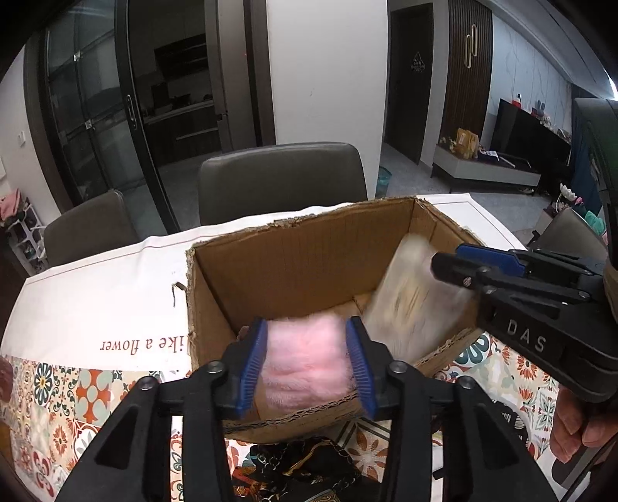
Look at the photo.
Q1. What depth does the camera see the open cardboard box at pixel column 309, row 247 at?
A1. 22.2 centimeters

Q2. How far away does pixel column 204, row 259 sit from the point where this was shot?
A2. 18.8 centimeters

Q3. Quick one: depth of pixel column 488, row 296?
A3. 7.6 centimeters

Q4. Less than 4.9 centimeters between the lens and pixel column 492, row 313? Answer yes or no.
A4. no

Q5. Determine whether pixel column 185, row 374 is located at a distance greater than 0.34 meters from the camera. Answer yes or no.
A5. no

